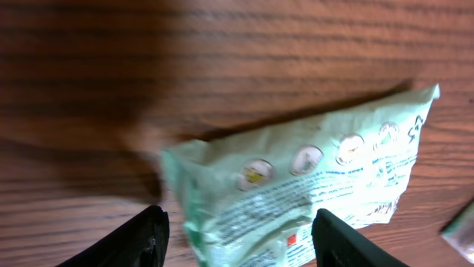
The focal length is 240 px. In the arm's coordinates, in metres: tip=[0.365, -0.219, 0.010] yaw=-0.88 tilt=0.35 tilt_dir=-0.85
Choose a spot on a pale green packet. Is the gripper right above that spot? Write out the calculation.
Pale green packet: at (254, 180)
Spot straight below the gripper: (235, 219)
Gap right in the image ~ 0.004 m
Gap up in the image ~ 0.024 m
Image right, in the arm's axes = (cos(yaw), sin(yaw)) = (cos(-0.88), sin(-0.88)) = (0.637, -0.771)
Image up, in the arm's axes = (-sin(yaw), cos(yaw)) = (0.771, 0.637)
Move = gap right * image right + gap up * image up = 0.004 * (0.637, -0.771) + 0.024 * (0.771, 0.637) = (0.021, 0.012) m
Goal = tip + move = (0.365, -0.219) + (0.021, 0.012) = (0.386, -0.207) m
Length of the move = sqrt(0.021**2 + 0.012**2) = 0.024 m
Lined up (within 0.02 m)? 0.024 >= 0.02, so no
